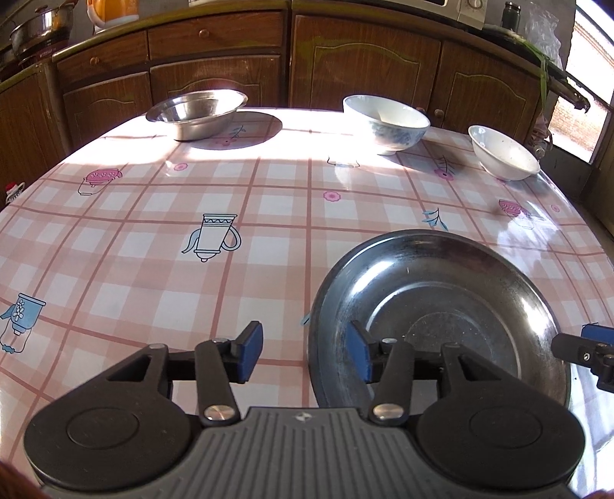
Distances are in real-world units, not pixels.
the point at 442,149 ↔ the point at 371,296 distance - 387mm.
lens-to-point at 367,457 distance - 45mm.
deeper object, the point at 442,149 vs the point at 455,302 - The point at 442,149.
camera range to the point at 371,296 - 195mm.
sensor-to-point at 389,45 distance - 531mm.
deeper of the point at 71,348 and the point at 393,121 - The point at 393,121.
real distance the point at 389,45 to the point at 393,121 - 327mm.
